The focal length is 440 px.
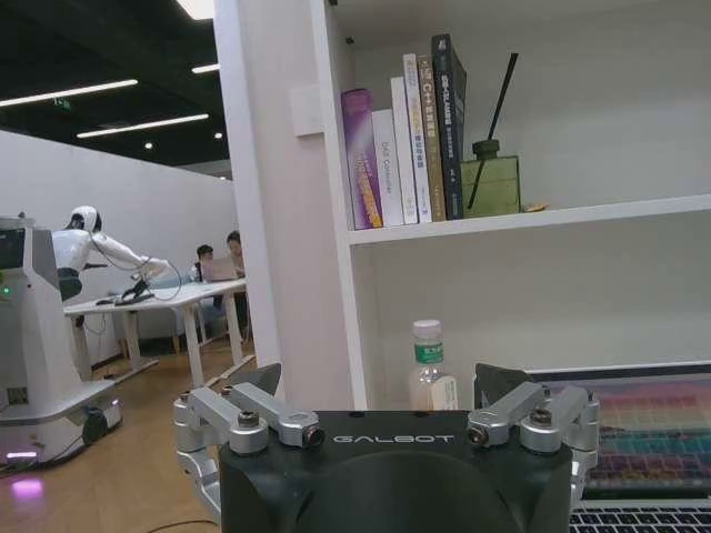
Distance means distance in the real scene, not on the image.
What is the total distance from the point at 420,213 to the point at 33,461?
276.8cm

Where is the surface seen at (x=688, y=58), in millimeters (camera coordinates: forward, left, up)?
(722, -550, 358)

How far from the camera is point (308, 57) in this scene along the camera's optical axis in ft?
2.711

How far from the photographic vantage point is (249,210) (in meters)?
0.874

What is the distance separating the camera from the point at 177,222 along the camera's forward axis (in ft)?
17.588

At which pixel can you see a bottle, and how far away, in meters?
(428, 368), 0.627 meters

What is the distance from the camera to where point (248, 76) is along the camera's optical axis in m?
0.846

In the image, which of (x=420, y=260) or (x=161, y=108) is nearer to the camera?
(x=420, y=260)

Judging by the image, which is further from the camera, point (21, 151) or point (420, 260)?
point (21, 151)

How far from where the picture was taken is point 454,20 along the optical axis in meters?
0.713

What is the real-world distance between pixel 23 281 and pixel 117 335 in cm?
241.5

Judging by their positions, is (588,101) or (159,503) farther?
(159,503)

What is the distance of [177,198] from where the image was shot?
5.408 metres

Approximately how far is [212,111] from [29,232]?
3.896m

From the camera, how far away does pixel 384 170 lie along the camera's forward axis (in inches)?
25.26

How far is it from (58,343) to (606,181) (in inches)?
108.59

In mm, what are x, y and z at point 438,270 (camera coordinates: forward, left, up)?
(828, -153, 6)

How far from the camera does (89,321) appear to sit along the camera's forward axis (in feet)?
13.486
